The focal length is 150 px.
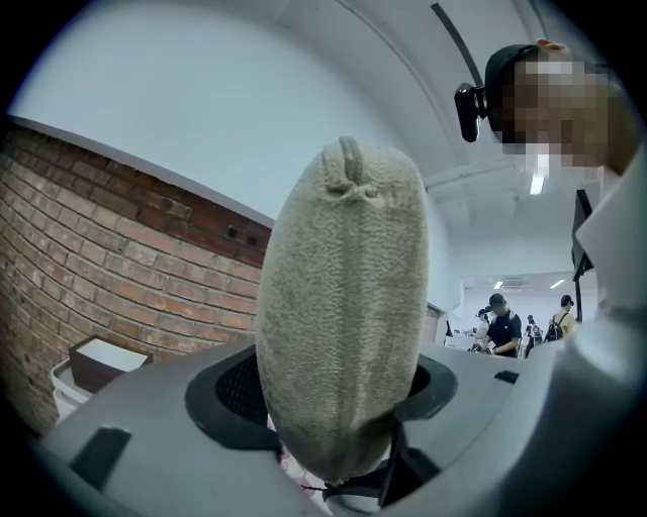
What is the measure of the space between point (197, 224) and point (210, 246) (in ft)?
0.287

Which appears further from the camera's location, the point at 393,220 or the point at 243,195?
the point at 243,195

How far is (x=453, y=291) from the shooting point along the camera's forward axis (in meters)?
2.093

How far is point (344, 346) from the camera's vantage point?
0.178 feet

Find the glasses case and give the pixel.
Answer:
(344, 303)

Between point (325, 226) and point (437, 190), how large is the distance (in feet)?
7.593

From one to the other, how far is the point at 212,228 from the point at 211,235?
25 millimetres

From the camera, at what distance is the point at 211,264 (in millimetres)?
439

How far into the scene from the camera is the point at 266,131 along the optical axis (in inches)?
16.40

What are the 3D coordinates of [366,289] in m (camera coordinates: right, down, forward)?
(0.016, 0.010, 0.054)

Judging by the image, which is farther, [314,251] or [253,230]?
[253,230]

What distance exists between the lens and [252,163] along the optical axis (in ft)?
1.298

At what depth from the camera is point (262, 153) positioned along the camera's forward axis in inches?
16.24

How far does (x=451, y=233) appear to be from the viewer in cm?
214.2

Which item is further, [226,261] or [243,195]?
[226,261]

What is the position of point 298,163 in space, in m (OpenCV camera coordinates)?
(-0.088, -0.359, 0.493)

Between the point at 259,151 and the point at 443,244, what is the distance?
2.376 metres

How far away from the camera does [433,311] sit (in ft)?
6.052
